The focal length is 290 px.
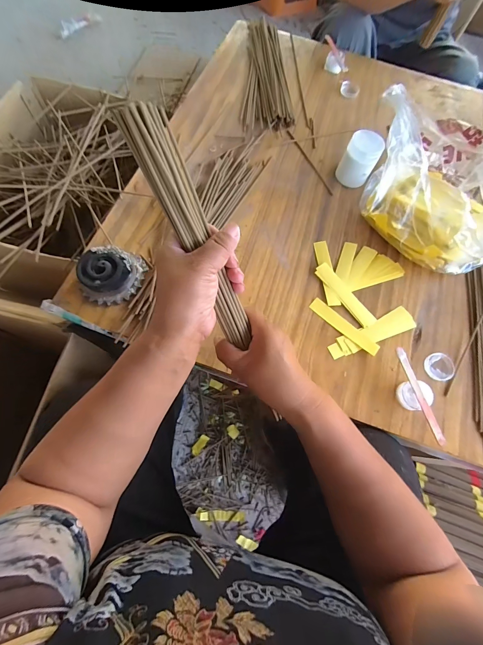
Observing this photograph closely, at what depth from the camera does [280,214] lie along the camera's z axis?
1.562 feet

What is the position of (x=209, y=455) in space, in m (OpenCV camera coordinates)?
(-0.081, 0.337, 0.730)

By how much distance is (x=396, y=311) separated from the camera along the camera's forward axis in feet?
1.384

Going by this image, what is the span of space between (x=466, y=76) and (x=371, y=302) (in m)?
0.682

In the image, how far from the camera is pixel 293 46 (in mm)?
637

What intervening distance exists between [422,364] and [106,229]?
49.4 centimetres

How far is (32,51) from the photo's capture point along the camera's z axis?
1169 mm

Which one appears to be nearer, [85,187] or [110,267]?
[110,267]

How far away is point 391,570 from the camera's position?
0.244 metres

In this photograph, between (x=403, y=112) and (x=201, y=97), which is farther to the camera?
(x=201, y=97)

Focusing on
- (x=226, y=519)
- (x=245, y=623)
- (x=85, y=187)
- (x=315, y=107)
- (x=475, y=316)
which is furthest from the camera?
(x=226, y=519)

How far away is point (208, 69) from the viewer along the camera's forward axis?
593 mm

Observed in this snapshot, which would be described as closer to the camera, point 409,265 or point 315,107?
point 409,265

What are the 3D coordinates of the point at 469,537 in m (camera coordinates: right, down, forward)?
(0.474, 0.444, 0.595)

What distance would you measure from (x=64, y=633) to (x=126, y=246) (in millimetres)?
397

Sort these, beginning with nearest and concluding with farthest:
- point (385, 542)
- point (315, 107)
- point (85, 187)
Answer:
1. point (385, 542)
2. point (85, 187)
3. point (315, 107)

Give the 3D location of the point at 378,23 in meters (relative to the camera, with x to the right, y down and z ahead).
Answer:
(0.370, -0.807, 0.775)

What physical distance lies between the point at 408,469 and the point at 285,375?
0.196 meters

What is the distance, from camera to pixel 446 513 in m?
0.619

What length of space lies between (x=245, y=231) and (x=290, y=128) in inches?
9.97

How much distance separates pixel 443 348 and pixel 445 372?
0.111ft

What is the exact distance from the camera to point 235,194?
18.55 inches

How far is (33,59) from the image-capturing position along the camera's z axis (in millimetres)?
1161
